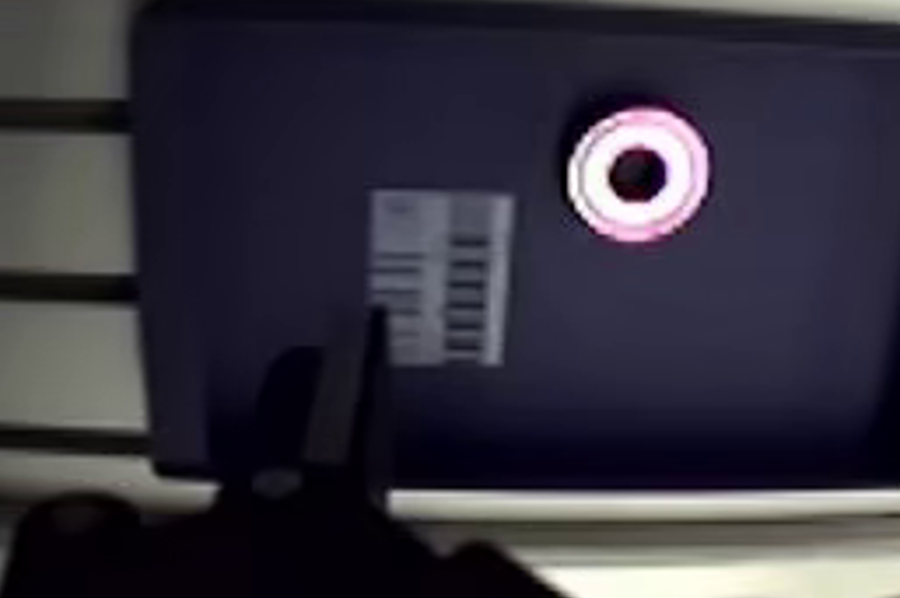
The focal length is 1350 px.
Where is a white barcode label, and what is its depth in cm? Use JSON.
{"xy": [439, 229], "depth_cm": 34.8}
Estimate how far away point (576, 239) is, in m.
0.351
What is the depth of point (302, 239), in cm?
34.8
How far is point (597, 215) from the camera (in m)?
0.338
